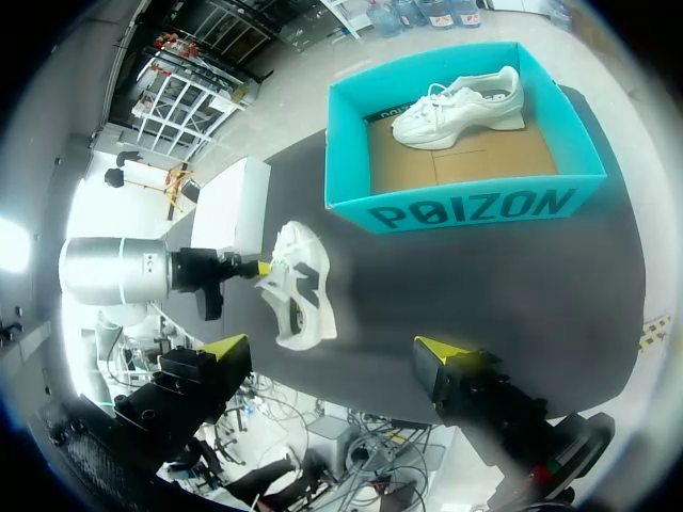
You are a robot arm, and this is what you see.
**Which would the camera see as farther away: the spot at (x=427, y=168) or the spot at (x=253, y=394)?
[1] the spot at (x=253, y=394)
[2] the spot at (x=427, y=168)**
[1] the spot at (x=253, y=394)

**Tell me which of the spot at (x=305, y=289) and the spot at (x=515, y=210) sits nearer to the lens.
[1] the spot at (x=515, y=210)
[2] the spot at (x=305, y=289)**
[1] the spot at (x=515, y=210)

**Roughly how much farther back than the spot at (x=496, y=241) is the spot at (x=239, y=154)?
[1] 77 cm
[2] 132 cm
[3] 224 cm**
[3] 224 cm

